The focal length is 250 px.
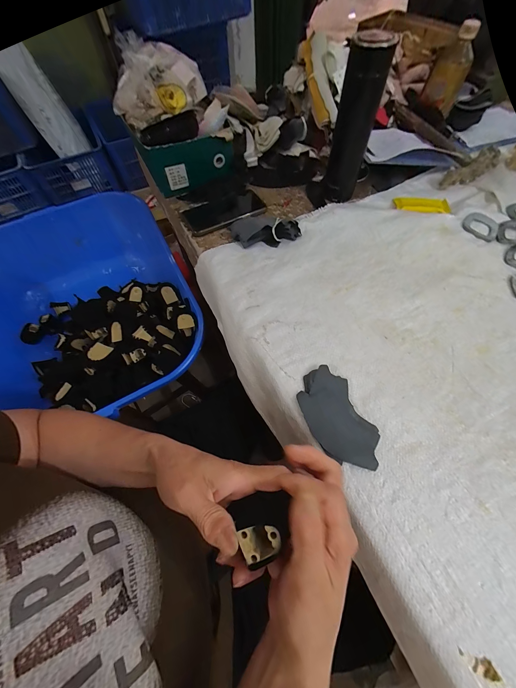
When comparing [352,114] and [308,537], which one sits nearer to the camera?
[308,537]

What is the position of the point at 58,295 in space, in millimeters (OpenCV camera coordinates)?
(-599, -147, 762)

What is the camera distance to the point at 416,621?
24.6 centimetres

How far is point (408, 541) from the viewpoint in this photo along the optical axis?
0.273m

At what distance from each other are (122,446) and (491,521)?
15.93 inches

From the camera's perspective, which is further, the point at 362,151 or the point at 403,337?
the point at 362,151

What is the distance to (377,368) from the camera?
366 mm

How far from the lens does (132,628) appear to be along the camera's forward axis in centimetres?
18.0

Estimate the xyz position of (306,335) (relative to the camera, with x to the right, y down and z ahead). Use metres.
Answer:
(0.075, -0.013, 0.394)

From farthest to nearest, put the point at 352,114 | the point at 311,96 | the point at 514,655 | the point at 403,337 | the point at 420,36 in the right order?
the point at 420,36
the point at 311,96
the point at 352,114
the point at 403,337
the point at 514,655

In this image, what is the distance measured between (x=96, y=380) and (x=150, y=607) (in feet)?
1.458

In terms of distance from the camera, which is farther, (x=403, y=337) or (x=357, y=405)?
(x=403, y=337)

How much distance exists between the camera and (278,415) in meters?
0.368

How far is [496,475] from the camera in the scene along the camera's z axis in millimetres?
301

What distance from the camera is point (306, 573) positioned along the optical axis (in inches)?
6.22

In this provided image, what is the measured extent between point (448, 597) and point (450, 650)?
3.8cm

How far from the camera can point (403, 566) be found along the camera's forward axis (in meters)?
0.263

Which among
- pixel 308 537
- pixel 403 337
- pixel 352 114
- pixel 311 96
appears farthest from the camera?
pixel 311 96

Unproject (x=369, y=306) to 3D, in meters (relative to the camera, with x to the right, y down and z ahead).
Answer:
(0.183, -0.061, 0.417)

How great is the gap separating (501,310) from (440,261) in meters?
0.124

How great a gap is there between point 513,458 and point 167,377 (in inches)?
19.99

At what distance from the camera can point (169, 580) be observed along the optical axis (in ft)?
0.789

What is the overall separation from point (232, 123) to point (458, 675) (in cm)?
92.2
